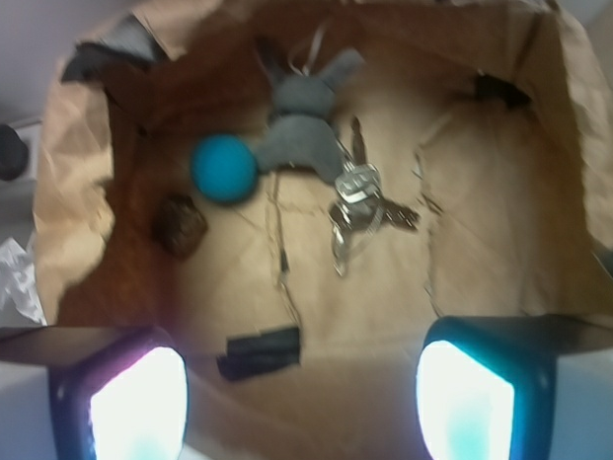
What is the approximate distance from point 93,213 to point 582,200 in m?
0.183

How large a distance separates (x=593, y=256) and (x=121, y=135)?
9.20 inches

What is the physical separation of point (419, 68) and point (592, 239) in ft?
0.512

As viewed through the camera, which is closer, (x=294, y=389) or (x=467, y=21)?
(x=467, y=21)

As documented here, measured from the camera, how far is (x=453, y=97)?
22.7 cm

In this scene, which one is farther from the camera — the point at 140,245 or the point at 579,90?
the point at 140,245

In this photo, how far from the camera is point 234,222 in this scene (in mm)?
219

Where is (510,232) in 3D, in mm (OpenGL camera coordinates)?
(135, -2, -215)

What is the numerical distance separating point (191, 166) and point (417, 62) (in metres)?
0.161

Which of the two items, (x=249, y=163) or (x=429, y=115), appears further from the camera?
(x=429, y=115)

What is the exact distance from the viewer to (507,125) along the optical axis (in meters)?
0.212

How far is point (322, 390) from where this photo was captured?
0.676 ft

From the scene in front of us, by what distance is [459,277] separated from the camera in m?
0.216

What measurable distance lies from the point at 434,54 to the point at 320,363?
0.688 ft

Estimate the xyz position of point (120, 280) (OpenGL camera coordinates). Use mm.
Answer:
(-116, -32, -195)

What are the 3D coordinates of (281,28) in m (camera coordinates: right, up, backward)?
(-0.014, 0.115, -0.181)

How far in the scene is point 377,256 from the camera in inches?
8.59

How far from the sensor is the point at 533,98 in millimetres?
168

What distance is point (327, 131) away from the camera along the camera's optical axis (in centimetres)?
20.0

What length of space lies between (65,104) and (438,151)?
212 mm

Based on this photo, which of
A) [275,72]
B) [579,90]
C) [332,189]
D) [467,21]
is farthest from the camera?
[332,189]

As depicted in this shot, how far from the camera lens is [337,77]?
18.6cm

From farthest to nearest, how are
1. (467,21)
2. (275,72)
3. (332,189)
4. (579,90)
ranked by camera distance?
(332,189), (275,72), (467,21), (579,90)
